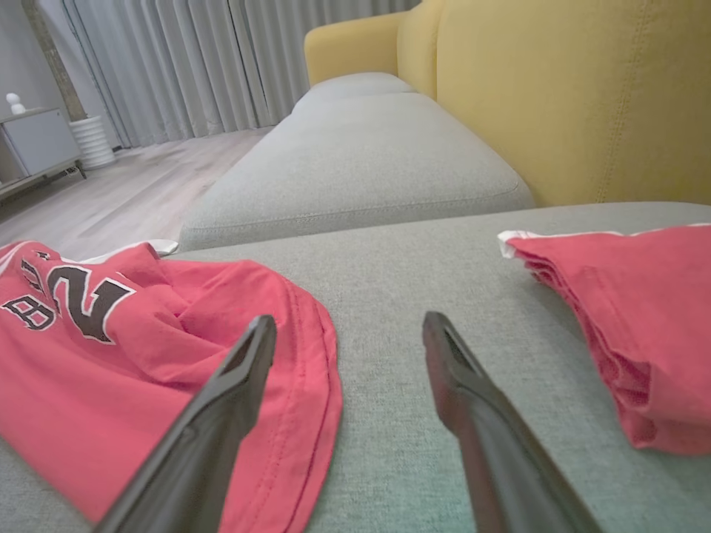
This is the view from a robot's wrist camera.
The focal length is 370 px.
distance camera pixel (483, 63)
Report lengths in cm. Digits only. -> 86.5
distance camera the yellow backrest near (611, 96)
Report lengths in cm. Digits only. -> 45.6
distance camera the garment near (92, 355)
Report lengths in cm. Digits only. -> 20.3
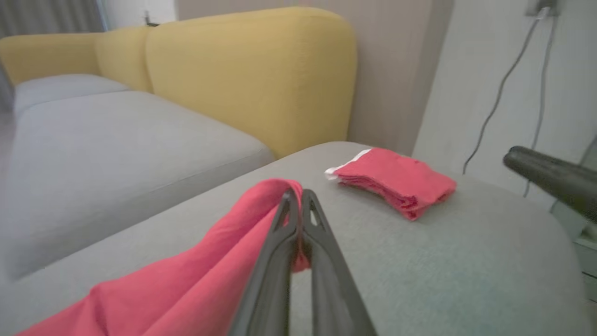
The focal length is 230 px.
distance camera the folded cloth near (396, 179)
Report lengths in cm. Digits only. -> 33.4
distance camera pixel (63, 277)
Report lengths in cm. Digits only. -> 22.8
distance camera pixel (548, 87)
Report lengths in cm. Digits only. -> 67.3
